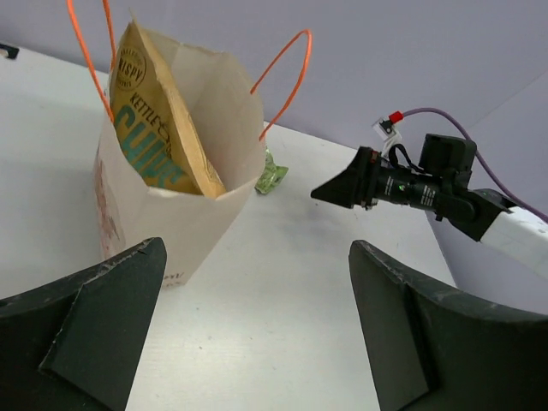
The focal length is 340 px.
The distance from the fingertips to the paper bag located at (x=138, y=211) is 181 millimeters.
